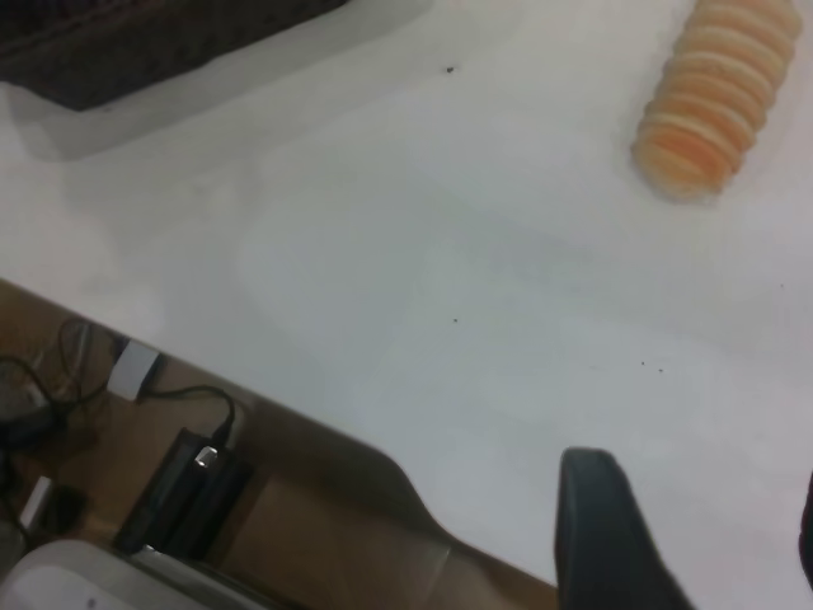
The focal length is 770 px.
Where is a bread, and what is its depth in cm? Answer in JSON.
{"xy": [724, 76], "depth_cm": 43.6}
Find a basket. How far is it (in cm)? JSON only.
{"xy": [85, 56], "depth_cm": 44.4}
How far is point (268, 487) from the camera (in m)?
1.322
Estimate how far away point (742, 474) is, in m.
0.404
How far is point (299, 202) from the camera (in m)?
0.490
